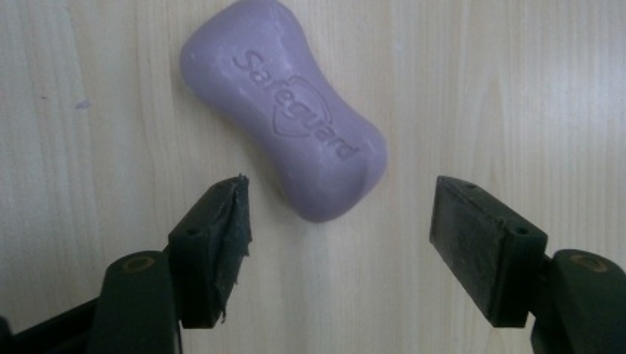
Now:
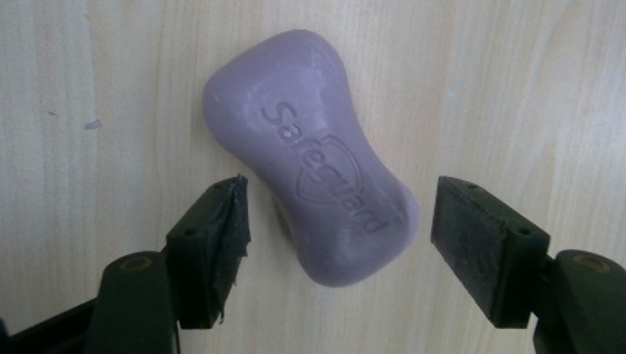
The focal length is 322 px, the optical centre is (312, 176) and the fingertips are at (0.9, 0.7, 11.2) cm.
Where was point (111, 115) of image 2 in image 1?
[98, 94]
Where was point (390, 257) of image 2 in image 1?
[367, 183]
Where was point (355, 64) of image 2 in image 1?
[310, 27]
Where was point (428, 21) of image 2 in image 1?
out of view
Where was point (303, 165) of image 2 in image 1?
[275, 104]
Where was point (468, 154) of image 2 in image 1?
[423, 98]
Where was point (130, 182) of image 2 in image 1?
[123, 153]
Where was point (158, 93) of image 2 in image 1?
[139, 70]
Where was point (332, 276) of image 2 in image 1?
[318, 207]
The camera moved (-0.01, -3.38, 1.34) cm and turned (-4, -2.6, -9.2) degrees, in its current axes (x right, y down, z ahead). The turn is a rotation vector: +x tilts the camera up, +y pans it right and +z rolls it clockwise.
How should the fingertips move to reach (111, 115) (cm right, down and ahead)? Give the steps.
In image 1: (98, 94)
Lens distortion: small
With the camera's turn undone = (98, 94) rotated by (4, 2.6, 9.2) degrees = (131, 40)
Parallax in y = 40 - 115 = -75 px
Pixels from centre = 40 - 176 = -136 px
Depth = (focal length · move down - pixels from centre · move ahead) / parallax = (322 · (-3.38) - (-136) · 1.34) / (-75) = (-1088.36 - (-182.24)) / (-75) = -906.12 / (-75) = 12.1 cm
Right of the camera = (x - centre x) · depth / focal length = (111 - 312) · 12.1 / 322 = -7.6 cm
Down from the camera = (y - centre y) · depth / focal length = (115 - 176) · 12.1 / 322 = -2.3 cm
Offset = (right, down, depth) - fingertips = (-7.6, -2.3, 12.1) - (0.9, 0.7, 11.2) = (-8.5, -3.0, 0.9) cm
Would the fingertips close on that exact spot? no
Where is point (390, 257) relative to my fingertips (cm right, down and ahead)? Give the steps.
In image 1: (367, 183)
Lens distortion: small
With the camera's turn undone = (367, 183) rotated by (4, 2.6, 9.2) degrees = (382, 171)
Parallax in y = 171 - 257 = -86 px
Pixels from centre = 171 - 176 = -5 px
Depth = (focal length · move down - pixels from centre · move ahead) / parallax = (322 · (-3.38) - (-5) · 1.34) / (-86) = (-1088.36 - (-6.7)) / (-86) = -1081.66 / (-86) = 12.6 cm
Right of the camera = (x - centre x) · depth / focal length = (390 - 312) · 12.6 / 322 = 3.1 cm
Down from the camera = (y - centre y) · depth / focal length = (257 - 176) · 12.6 / 322 = 3.2 cm
Offset = (right, down, depth) - fingertips = (3.1, 3.2, 12.6) - (0.9, 0.7, 11.2) = (2.2, 2.5, 1.4) cm
Would the fingertips close on that exact spot? no
